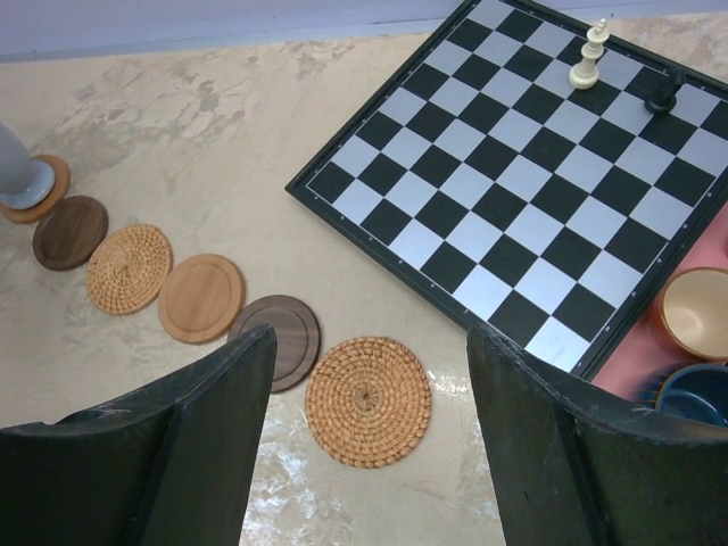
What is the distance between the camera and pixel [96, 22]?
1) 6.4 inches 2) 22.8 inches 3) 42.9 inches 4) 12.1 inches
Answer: 2
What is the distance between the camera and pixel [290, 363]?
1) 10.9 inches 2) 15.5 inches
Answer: 2
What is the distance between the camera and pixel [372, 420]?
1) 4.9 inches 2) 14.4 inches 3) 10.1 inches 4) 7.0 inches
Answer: 2
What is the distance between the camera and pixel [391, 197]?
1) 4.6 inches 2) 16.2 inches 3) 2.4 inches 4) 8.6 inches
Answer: 2
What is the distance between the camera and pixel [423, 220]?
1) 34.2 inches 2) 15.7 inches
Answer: 2
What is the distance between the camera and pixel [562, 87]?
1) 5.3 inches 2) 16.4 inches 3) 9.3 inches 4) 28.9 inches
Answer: 2
